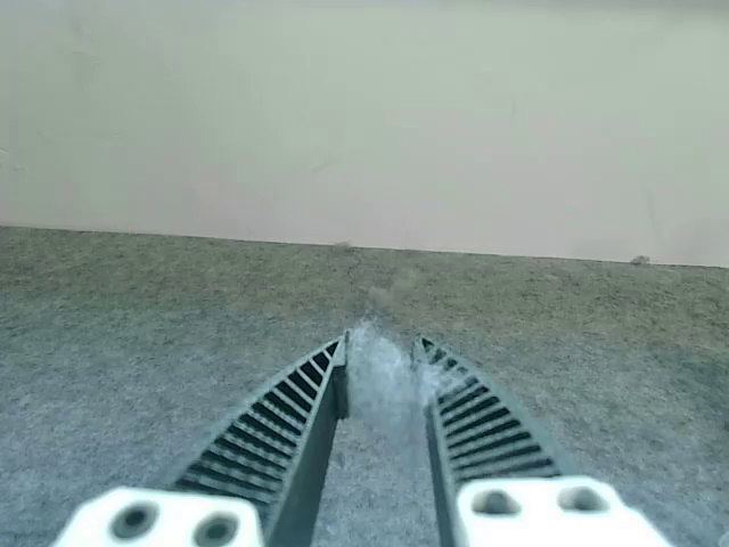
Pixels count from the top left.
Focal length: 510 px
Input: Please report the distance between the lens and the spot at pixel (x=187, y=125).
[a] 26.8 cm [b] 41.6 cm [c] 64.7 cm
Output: [b] 41.6 cm
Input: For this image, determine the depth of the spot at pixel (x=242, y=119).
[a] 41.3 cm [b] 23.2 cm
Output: [a] 41.3 cm
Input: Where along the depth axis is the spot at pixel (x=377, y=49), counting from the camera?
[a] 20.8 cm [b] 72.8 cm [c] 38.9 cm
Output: [c] 38.9 cm
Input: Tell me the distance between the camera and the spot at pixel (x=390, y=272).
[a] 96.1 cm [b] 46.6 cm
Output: [b] 46.6 cm
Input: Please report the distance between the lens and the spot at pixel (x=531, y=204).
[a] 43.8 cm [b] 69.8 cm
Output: [a] 43.8 cm
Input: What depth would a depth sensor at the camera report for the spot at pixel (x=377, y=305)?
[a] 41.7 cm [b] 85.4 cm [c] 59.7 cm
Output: [a] 41.7 cm
